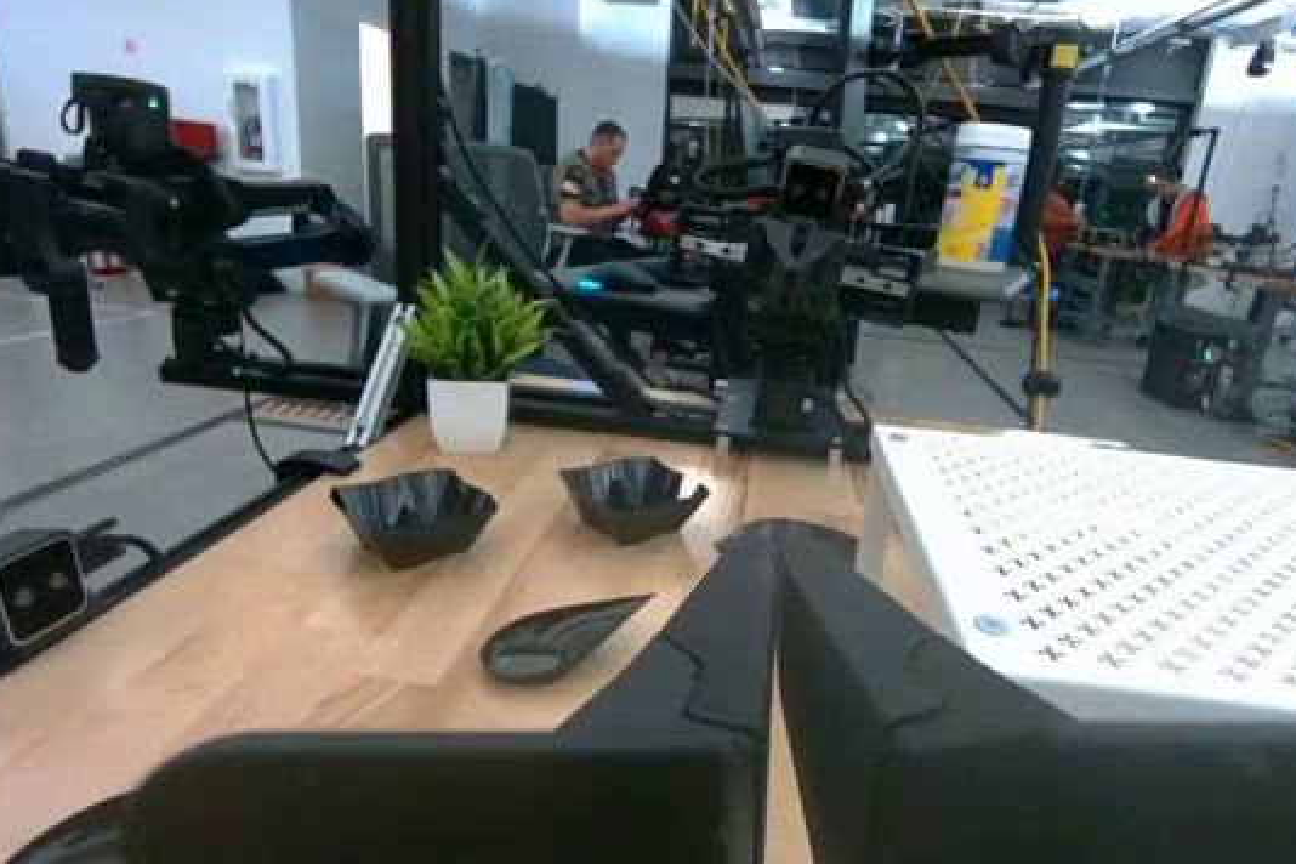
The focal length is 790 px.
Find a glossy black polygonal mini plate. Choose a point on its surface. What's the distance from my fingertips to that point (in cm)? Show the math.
Where the fingertips would meet: pixel (778, 567), depth ≈ 10.9 cm
Glossy black polygonal mini plate: pixel (421, 513), depth ≈ 50.5 cm
Forward = object depth - fingertip depth = 50.5 - 10.9 = 39.6 cm
Right of the fingertips ≈ -19.0 cm
Down from the fingertips ≈ 3.3 cm
Total distance = √(forward² + right² + down²) = √(39.6² + (-19.0)² + 3.3²) = 44.0 cm
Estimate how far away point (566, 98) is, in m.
4.920
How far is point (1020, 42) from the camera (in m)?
1.220
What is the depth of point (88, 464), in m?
2.492
